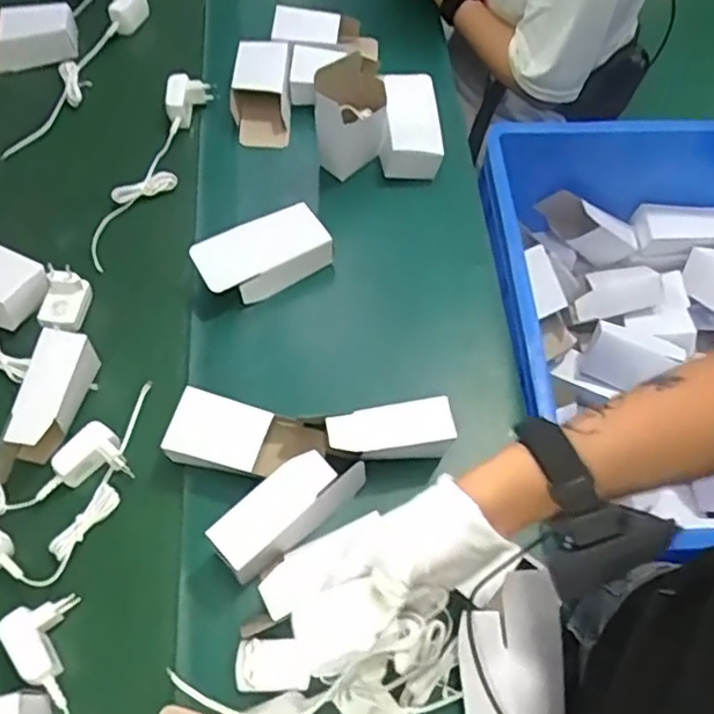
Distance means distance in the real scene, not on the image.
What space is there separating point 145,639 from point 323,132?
0.576 metres

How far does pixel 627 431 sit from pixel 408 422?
24.8 cm

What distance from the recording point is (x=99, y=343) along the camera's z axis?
0.712 metres

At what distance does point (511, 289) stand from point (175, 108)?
0.481 meters

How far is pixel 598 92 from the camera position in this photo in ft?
3.788

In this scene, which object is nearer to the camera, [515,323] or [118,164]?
[515,323]

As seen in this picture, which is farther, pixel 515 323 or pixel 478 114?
pixel 478 114

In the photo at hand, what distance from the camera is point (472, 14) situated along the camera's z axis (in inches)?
37.42

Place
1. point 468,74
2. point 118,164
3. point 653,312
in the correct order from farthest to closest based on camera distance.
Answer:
point 468,74
point 653,312
point 118,164

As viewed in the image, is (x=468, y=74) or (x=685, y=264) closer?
(x=685, y=264)

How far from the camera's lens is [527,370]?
0.692m

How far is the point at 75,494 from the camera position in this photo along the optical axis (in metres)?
0.638

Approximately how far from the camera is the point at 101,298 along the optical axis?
734 mm

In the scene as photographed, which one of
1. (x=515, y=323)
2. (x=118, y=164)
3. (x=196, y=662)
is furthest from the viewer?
(x=118, y=164)

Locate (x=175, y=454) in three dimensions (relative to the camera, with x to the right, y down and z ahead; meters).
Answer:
(-0.168, 0.091, 0.625)

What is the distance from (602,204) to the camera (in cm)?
99.1

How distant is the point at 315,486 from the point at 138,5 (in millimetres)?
760

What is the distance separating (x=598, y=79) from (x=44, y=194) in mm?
859

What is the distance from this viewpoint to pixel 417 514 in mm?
404

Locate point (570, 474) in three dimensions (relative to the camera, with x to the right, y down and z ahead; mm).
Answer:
(125, 69, 393)

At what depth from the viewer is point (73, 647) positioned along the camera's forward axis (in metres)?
0.588

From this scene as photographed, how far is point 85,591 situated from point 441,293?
0.542m

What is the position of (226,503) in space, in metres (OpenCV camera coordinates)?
(-0.123, 0.139, 0.637)
